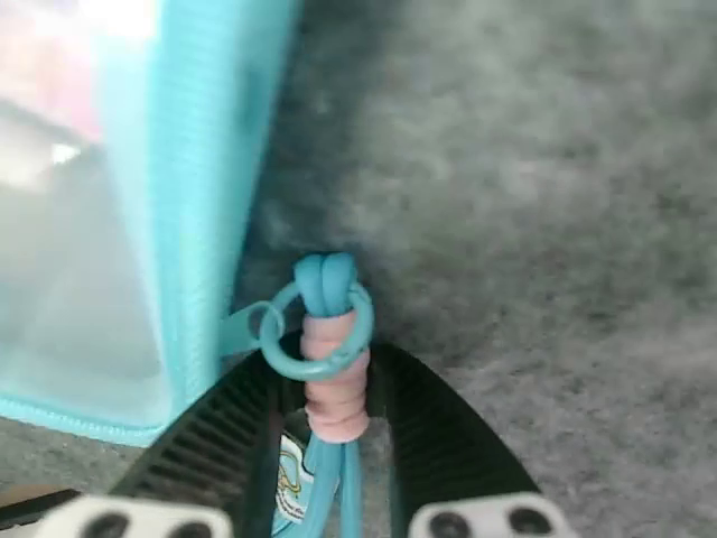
Which is farther out, point (369, 446) or point (365, 44)? Reply in plain English. Between point (365, 44) and point (369, 446), the one that lies farther from the camera is point (369, 446).
In this picture, how far from the camera is point (59, 113)? (Unit: inches) Reply in plain English. From the lens, point (59, 113) is about 3.5 inches away.
Distance of point (407, 482) from the lens? (Unit: inches) Reply in plain English. From where the picture was taken, point (407, 482) is about 3.3 inches away.
Give me the range from the camera to point (373, 260). (Unit: inches) Reply in plain English. The distance between the lens and point (373, 260) is 3.9 inches.
Point (401, 127): less than 1 inch from camera? no
How far away from the viewer does point (248, 165) sit? (Unit: inches) Reply in plain English. From the lens, point (248, 165) is about 3.5 inches away.
Estimate how far point (401, 127) lies from point (365, 44) in the physical scene. (Unit: inches) Reply in plain English. A straight line from point (365, 44) to point (401, 127) would be 0.5 inches long.
